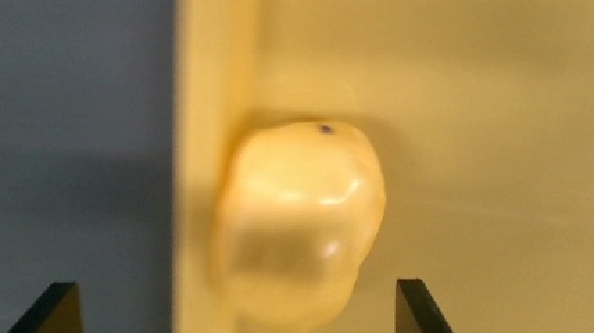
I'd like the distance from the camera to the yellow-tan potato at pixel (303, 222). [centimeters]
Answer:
I'd say 19.3 centimeters.
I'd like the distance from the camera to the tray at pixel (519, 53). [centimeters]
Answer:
I'd say 21.5 centimeters.
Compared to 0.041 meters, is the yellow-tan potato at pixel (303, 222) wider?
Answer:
yep
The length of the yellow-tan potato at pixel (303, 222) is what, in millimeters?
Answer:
I'd guess 85 millimeters.
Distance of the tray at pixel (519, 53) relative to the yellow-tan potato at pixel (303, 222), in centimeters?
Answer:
About 11.1 centimeters, straight-line.
